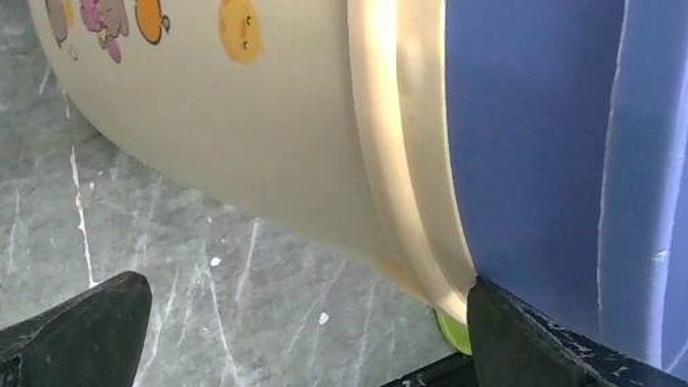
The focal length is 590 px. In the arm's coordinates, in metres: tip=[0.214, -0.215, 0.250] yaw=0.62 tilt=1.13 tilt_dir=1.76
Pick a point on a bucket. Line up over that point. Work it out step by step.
Bucket: pixel (433, 68)
Spot straight below the gripper: (38, 269)
Gap right in the image ≈ -0.013 m (measured in the arm's xy plane; from this camera angle, the point appears right of the landing spot)
Gap up in the image ≈ 0.041 m
Image right, in the arm's axes = (cos(yaw), sin(yaw)) = (cos(0.62), sin(0.62)) = (0.814, 0.581)
Image up, in the arm's axes = (-sin(yaw), cos(yaw)) = (-0.581, 0.814)
Move = gap right · image right + gap up · image up = -0.013 · (0.814, 0.581) + 0.041 · (-0.581, 0.814) = (-0.034, 0.026) m
Goal = tip + move = (0.214, -0.215) + (-0.034, 0.026) = (0.180, -0.189) m
Distance to move = √((-0.034)² + 0.026²) = 0.043 m
Lined up before the move (within 0.02 m)? 0.043 ≥ 0.02, so no
